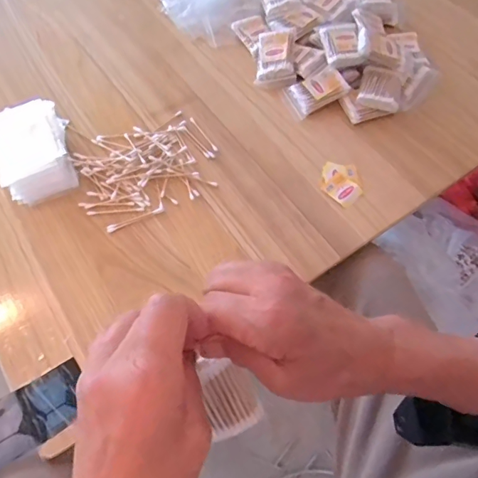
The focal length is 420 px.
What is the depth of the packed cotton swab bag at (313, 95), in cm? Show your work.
Endpoints: (291, 105), (342, 76)
Real span ≈ 8.7 cm
Apparent span = √((342 − 291)² + (105 − 76)²) = 59 px
Depth = focal length × real span ÷ apparent span = 420 × 8.7 ÷ 59 = 61.9 cm
